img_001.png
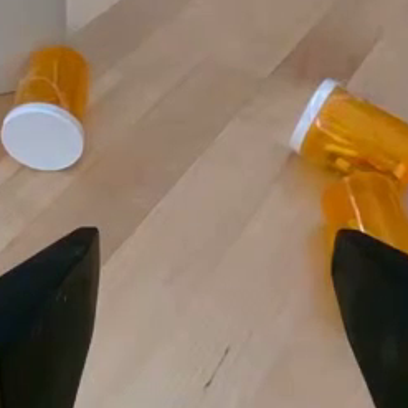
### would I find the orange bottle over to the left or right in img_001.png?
Right.

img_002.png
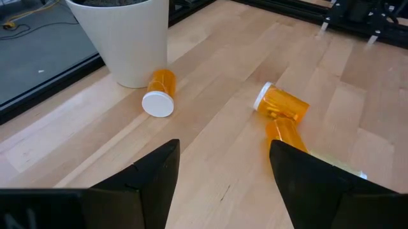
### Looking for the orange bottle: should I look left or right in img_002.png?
Right.

